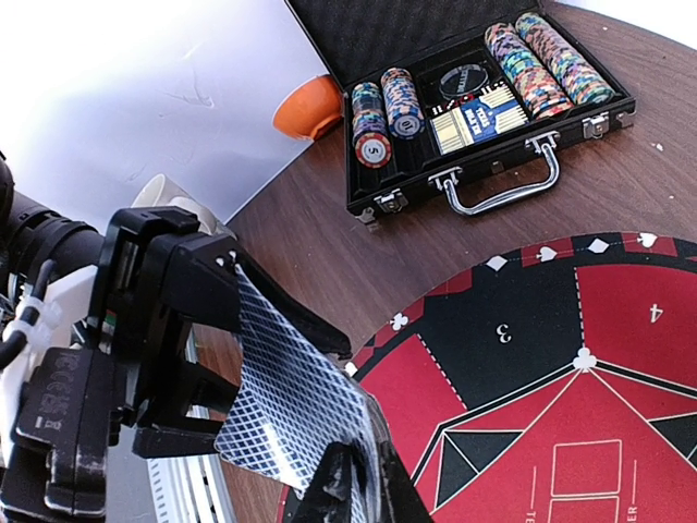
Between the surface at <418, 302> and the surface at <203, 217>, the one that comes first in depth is the surface at <418, 302>.
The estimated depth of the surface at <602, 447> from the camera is 18 centimetres.
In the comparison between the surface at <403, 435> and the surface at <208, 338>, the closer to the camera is the surface at <403, 435>.
